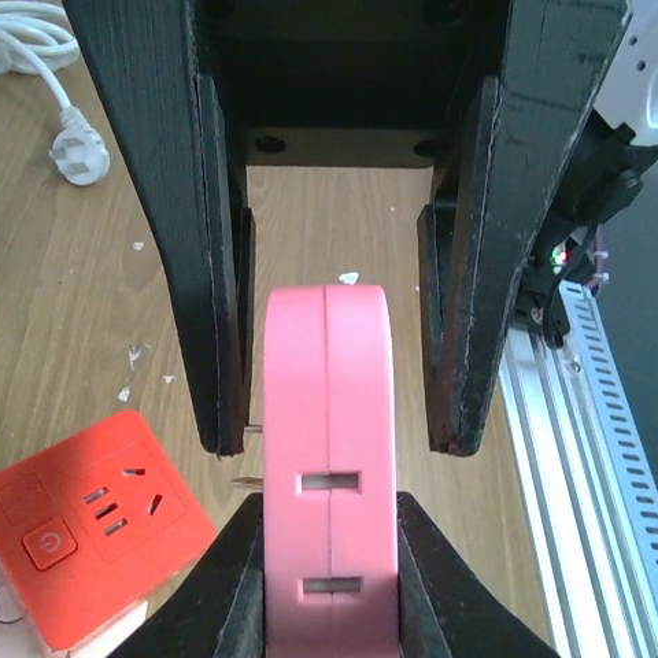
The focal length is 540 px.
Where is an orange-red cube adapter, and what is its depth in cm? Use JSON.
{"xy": [92, 520], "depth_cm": 17.5}
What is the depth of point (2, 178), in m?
0.333
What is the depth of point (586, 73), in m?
0.081
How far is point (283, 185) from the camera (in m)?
0.427
